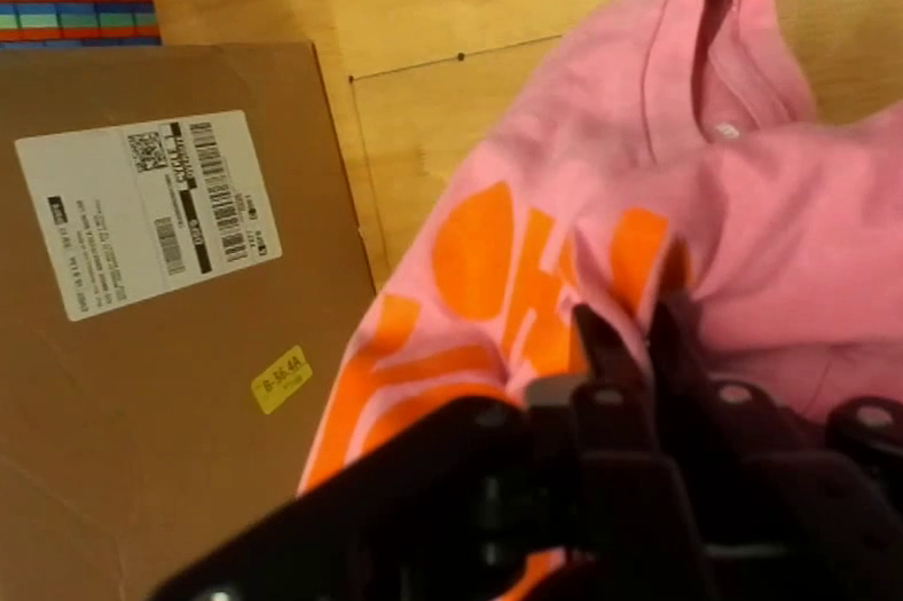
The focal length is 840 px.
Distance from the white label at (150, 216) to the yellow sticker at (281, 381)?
14.0 cm.
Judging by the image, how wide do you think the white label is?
10.2 cm.
